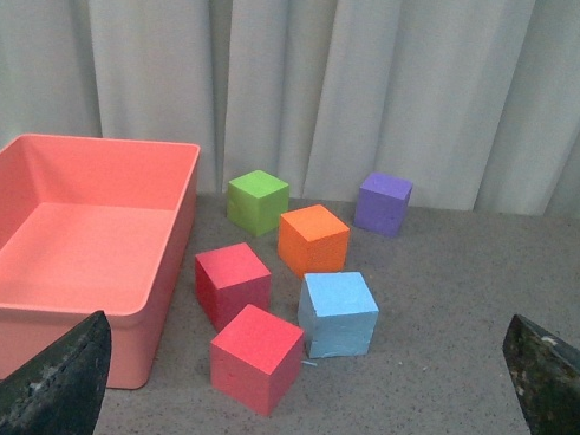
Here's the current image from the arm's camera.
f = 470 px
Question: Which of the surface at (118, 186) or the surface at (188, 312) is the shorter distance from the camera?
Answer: the surface at (188, 312)

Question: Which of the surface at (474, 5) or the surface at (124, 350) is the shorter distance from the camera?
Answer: the surface at (124, 350)

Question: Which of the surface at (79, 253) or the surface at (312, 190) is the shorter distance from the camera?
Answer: the surface at (79, 253)

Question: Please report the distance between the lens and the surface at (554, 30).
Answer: 636 mm

